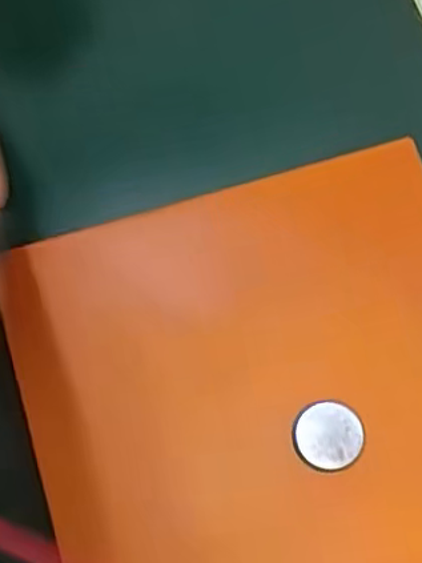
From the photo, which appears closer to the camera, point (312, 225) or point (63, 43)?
point (312, 225)

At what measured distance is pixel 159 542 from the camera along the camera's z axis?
0.326 meters

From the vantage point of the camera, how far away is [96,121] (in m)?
0.740

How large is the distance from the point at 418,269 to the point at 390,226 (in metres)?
0.024

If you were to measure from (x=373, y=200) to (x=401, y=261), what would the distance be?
3.1 cm

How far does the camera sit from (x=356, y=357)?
363 millimetres

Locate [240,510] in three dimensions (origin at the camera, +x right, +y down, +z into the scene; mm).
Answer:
(14, 105, 339)

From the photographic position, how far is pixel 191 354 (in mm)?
357

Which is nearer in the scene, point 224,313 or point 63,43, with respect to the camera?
point 224,313

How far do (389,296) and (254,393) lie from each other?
78mm

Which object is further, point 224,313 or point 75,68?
point 75,68

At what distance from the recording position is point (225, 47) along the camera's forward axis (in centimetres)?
66.3

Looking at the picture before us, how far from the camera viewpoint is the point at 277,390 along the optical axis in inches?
14.23

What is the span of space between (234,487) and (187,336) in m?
0.074

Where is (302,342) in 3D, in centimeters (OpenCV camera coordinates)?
(4.4, 3.0, 36.3)

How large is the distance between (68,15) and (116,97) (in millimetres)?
102

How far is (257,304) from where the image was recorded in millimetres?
361

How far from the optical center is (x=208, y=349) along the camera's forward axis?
14.12 inches

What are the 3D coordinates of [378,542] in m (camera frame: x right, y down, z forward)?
(0.076, 0.117, 0.331)

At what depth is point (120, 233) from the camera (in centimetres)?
34.8

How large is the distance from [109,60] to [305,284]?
402 millimetres
